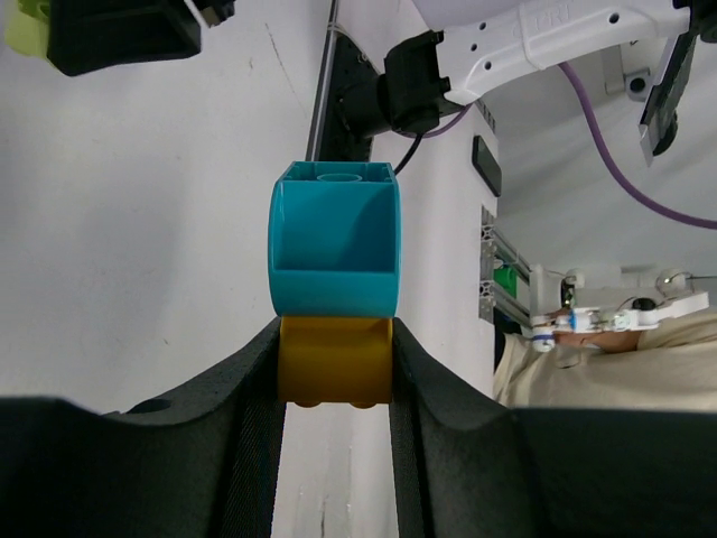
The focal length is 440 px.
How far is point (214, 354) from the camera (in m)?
0.362
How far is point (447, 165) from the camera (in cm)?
79.0
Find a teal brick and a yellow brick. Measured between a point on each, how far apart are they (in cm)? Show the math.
Teal brick: pixel (334, 241), depth ≈ 10.7 cm
Yellow brick: pixel (334, 379), depth ≈ 11.3 cm
Gap across the image ≈ 3.5 cm
Depth gap = 11.3 - 10.7 = 0.6 cm
Distance = √(gap across the image² + depth gap²) = √(3.5² + 0.6²) = 3.6 cm
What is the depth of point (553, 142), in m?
1.222
